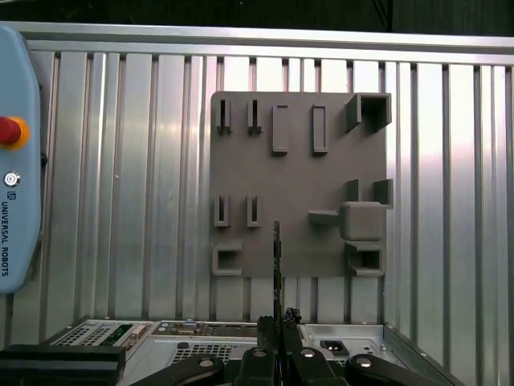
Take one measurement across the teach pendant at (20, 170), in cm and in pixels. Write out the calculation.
Physical span: about 27.7 cm
Edge pixels: (20, 34), (20, 287)
Span in pixels = 287 - 34 = 253 px
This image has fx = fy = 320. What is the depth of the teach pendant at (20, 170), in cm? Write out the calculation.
Distance = focal length * physical span / span in pixels = 320 * 27.7 / 253 = 35.0 cm
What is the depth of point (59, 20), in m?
1.183
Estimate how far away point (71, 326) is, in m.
0.332
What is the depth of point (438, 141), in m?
0.382
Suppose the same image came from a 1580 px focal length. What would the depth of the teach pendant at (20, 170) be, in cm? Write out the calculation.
Distance = focal length * physical span / span in pixels = 1580 * 27.7 / 253 = 173.0 cm
